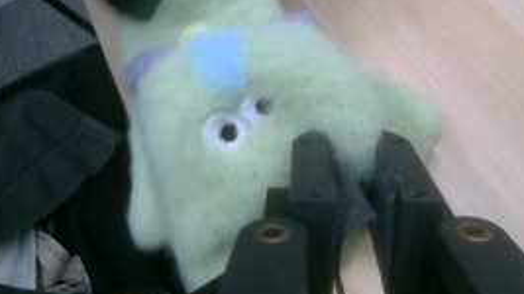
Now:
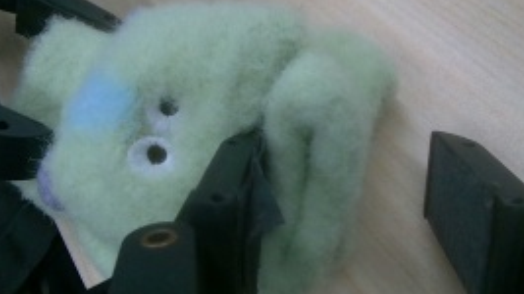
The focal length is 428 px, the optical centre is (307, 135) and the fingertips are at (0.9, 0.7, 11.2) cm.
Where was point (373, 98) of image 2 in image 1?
[428, 141]
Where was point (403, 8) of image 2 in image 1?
[450, 85]
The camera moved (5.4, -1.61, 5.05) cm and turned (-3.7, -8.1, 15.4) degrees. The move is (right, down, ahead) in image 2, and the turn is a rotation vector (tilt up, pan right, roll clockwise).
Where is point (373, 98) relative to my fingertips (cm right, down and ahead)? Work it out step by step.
In image 1: (428, 141)
Lens distortion: small
Without the rotation = (428, 141) rotated by (3.7, 8.1, -15.4) degrees = (490, 71)
Disparity in x = 490 - 373 = 117 px
Pixels from centre = 490 - 307 = 183 px
Depth = (focal length * move right - pixels from centre * move ahead) / disparity = (428 * 5.4 - 183 * 5.05) / 117 = (2311.2 - 924.15) / 117 = 1387.05 / 117 = 11.9 cm
Right of the camera = (x - centre x) * depth / focal length = (373 - 307) * 11.9 / 428 = 1.8 cm
Down from the camera = (y - centre y) * depth / focal length = (98 - 135) * 11.9 / 428 = -1.0 cm
From the fingertips = (right, down, depth) - fingertips = (1.8, -1.0, 11.9) - (0.9, 0.7, 11.2) = (0.9, -1.7, 0.7) cm
Is that point where the fingertips would close? maybe
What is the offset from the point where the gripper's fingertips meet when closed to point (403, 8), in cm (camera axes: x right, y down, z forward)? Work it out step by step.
In image 1: (450, 85)
Lens distortion: small
Without the rotation = (450, 85) rotated by (3.7, 8.1, -15.4) degrees = (499, 6)
Disparity in x = 499 - 403 = 96 px
Pixels from centre = 499 - 307 = 192 px
Depth = (focal length * move right - pixels from centre * move ahead) / disparity = (428 * 5.4 - 192 * 5.05) / 96 = (2311.2 - 969.6) / 96 = 1341.6 / 96 = 14.0 cm
Right of the camera = (x - centre x) * depth / focal length = (403 - 307) * 14.0 / 428 = 3.1 cm
Down from the camera = (y - centre y) * depth / focal length = (8 - 135) * 14.0 / 428 = -4.2 cm
From the fingertips = (right, down, depth) - fingertips = (3.1, -4.2, 14.0) - (0.9, 0.7, 11.2) = (2.2, -4.9, 2.8) cm
Is that point where the fingertips would close? no
